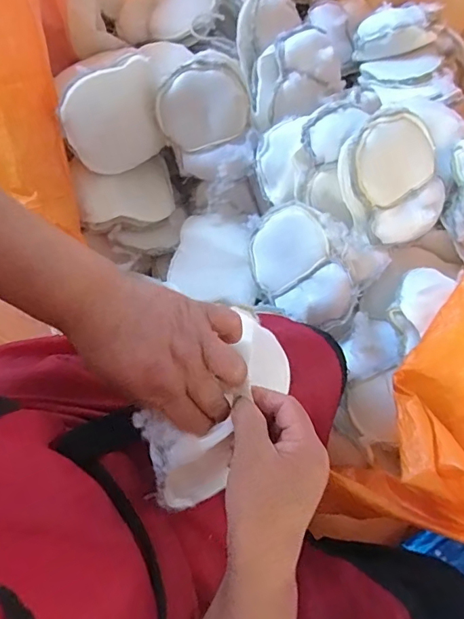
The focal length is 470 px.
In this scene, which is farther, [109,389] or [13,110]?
[13,110]

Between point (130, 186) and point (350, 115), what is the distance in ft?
1.113

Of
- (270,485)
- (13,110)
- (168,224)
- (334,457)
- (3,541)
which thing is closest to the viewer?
(3,541)

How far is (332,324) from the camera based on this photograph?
648mm

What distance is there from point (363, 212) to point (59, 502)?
1.719ft

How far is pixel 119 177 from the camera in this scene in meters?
0.721

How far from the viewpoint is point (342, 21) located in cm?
85.1

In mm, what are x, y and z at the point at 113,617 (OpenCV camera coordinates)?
(-64, 167, 254)

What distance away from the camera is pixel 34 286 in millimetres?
308

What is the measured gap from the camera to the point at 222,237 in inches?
28.93

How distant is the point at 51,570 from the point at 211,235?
563mm

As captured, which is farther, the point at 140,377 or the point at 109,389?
the point at 109,389

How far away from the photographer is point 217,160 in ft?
2.254

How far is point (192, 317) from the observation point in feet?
1.118

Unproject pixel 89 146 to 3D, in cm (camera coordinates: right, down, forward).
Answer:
(-20.5, -23.3, 67.3)

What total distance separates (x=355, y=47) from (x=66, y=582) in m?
0.915

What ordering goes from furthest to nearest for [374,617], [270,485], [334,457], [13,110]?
[334,457], [13,110], [374,617], [270,485]

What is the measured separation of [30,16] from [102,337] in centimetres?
47.0

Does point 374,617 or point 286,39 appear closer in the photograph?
point 374,617

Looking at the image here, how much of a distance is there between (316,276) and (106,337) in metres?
0.379

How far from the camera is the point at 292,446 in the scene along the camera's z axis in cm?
32.0

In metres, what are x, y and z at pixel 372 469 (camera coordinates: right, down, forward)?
(0.185, 0.211, 0.619)

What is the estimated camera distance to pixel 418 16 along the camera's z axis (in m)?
0.785
